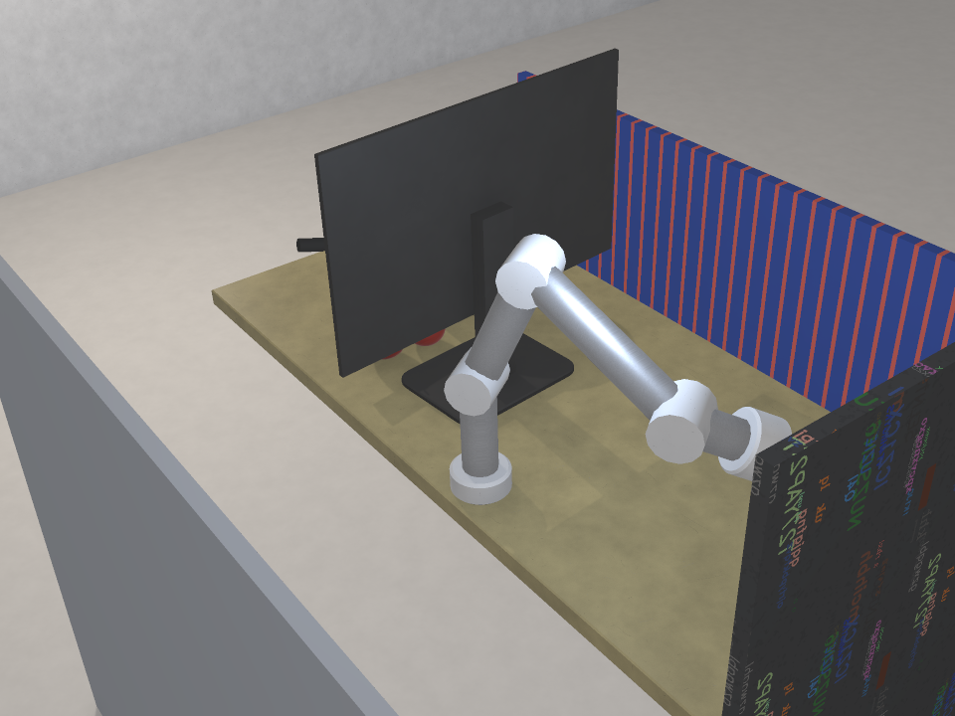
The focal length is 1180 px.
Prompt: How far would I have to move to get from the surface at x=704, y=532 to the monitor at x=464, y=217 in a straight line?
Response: Approx. 0.52 meters

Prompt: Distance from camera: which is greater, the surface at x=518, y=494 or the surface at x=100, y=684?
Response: The surface at x=100, y=684

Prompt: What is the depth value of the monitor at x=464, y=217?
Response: Approx. 1.57 meters

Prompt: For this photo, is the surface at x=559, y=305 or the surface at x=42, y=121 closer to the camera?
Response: The surface at x=559, y=305

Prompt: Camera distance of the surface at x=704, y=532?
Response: Approx. 1.45 meters

